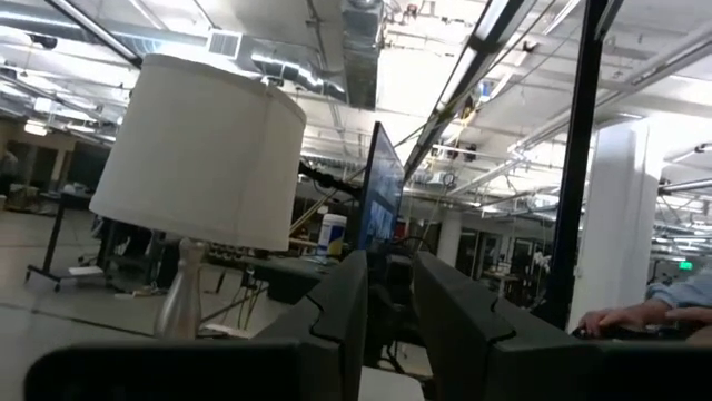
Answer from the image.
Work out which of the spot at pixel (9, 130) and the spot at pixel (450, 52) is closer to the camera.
The spot at pixel (450, 52)
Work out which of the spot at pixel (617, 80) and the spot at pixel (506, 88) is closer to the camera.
The spot at pixel (617, 80)
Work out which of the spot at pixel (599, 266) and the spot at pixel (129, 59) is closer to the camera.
The spot at pixel (599, 266)
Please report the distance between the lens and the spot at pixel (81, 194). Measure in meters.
3.67 metres
